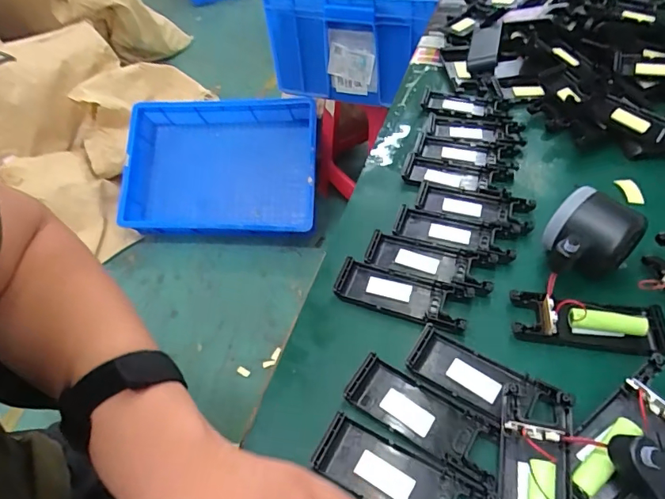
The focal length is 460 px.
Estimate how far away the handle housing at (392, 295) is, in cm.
36.1
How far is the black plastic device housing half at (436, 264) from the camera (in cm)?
38.0
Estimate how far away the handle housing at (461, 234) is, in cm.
40.4
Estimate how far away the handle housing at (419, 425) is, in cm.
29.9
